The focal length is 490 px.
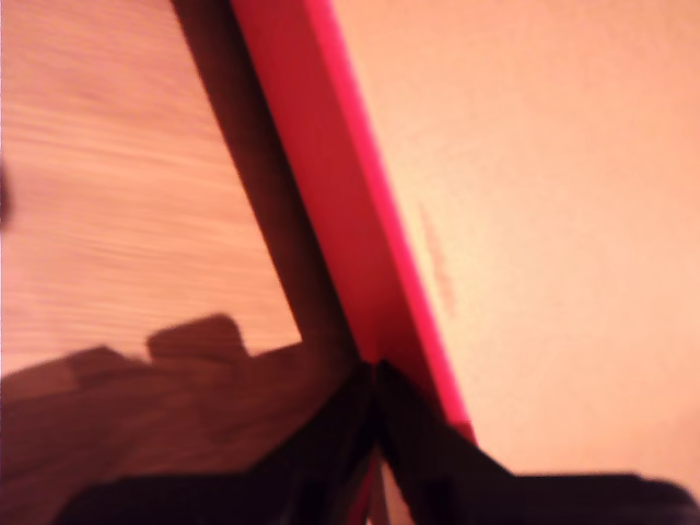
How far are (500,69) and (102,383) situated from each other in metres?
0.163

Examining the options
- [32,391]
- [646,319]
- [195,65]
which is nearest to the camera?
[32,391]

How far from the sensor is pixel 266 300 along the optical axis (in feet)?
0.486

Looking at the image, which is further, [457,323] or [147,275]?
[457,323]

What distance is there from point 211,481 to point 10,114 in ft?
0.305

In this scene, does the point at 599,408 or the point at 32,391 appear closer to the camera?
the point at 32,391

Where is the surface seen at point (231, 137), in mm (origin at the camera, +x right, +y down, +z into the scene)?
(-39, -40, 147)

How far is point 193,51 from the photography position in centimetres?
14.1

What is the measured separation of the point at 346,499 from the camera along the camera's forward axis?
0.087m

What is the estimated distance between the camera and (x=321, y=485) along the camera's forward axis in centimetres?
7.0

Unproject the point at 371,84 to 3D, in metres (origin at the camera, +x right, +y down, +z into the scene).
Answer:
(0.003, -0.061, 0.161)

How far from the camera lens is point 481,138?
0.177 metres

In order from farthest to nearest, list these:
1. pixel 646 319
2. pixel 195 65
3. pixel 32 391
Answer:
pixel 646 319 > pixel 195 65 > pixel 32 391

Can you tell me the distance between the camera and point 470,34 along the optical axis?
0.582 ft

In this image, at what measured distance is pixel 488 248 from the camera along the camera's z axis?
174mm

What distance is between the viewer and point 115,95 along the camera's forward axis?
0.122m

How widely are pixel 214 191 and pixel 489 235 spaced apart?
0.094 metres

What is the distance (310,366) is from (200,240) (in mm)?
53

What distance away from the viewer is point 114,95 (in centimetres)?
12.2

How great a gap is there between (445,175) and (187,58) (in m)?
0.088

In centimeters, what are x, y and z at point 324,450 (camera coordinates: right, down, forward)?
(-0.7, 3.1, 8.7)

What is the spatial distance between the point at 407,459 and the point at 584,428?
125 mm
